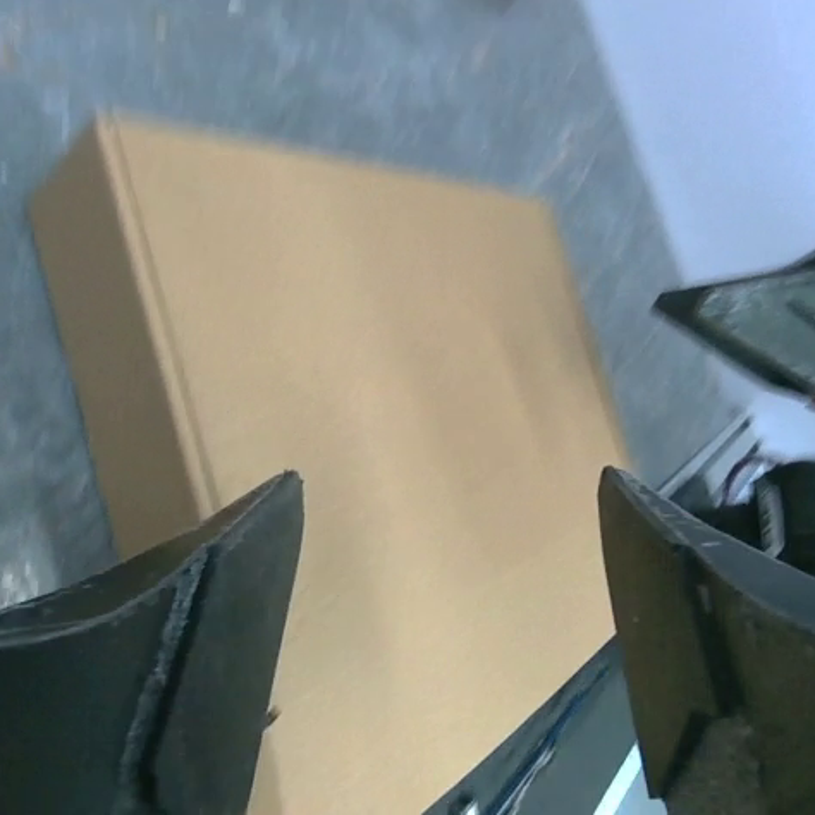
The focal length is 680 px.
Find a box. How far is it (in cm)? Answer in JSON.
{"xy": [368, 329], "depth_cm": 25.4}
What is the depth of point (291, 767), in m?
0.188
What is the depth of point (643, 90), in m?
0.736
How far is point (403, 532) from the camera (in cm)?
24.1
